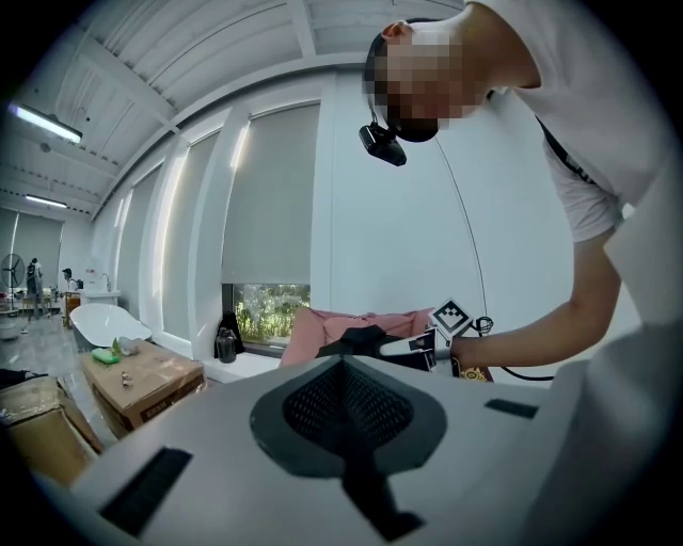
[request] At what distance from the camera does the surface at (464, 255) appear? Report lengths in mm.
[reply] It's about 688 millimeters away.
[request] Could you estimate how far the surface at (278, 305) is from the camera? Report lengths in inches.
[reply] Its depth is about 45.7 inches.
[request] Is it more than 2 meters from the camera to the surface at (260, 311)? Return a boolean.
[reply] False
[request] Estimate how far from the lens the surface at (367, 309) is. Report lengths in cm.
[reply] Its depth is about 73.6 centimeters.
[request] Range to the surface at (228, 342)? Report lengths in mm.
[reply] I'd estimate 928 millimeters.
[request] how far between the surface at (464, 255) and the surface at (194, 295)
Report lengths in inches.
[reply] The distance is about 63.1 inches.
